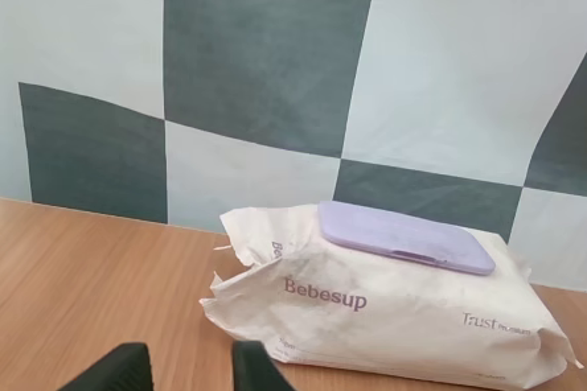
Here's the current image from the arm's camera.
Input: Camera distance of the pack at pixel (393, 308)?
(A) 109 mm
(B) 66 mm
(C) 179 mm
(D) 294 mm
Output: (D)
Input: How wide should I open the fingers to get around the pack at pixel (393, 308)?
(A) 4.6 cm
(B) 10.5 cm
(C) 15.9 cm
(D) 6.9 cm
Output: (B)
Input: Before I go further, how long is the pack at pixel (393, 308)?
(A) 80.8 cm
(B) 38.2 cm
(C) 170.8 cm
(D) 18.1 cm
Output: (D)
